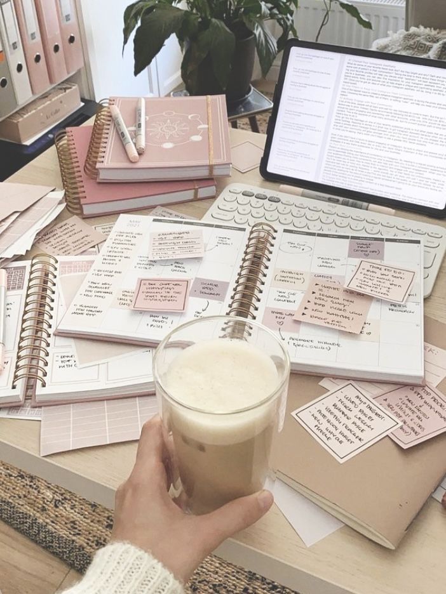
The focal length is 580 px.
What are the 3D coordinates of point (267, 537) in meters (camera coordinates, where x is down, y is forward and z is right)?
(0.21, 0.52, 0.04)

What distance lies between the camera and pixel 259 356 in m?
0.49

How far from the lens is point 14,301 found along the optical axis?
736mm

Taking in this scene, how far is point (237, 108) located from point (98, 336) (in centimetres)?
99

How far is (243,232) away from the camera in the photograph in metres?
0.81

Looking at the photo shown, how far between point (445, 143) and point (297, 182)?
23 cm

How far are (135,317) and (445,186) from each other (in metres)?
0.49

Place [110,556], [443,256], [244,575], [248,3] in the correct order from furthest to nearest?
[248,3]
[244,575]
[443,256]
[110,556]

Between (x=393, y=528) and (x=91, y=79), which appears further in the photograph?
(x=91, y=79)

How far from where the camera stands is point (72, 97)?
1896 millimetres

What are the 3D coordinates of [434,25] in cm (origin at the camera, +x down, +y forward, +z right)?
(-82, 177, 64)

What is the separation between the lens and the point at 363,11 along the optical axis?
246 cm

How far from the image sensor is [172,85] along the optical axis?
2684 mm

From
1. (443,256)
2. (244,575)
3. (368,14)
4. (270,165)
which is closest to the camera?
(443,256)

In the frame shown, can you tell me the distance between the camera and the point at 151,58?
1.34m

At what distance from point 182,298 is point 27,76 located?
1.23m

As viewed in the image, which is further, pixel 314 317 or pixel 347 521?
pixel 314 317

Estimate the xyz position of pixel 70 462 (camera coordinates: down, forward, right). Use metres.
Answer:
(0.17, 0.58, -0.15)

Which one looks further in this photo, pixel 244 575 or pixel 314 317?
pixel 244 575

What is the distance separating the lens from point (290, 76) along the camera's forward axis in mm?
913

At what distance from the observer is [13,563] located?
1144 mm

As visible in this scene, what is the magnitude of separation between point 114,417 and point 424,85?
63 centimetres

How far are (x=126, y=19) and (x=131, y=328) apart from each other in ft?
3.29
